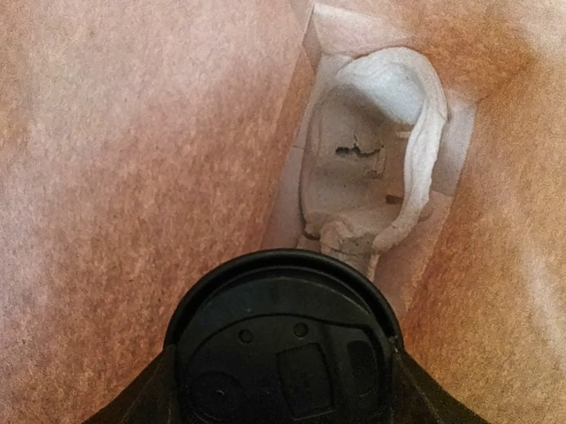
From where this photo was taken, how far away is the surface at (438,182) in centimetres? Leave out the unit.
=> 19.8
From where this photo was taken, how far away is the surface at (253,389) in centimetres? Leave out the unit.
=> 7.5
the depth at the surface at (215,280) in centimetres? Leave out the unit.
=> 9.0
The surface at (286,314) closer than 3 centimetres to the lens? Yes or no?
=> no
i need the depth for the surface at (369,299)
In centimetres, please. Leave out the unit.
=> 9.0
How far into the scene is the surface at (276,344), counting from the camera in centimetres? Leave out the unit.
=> 8.0
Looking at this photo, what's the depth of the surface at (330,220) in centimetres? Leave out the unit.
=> 20.6
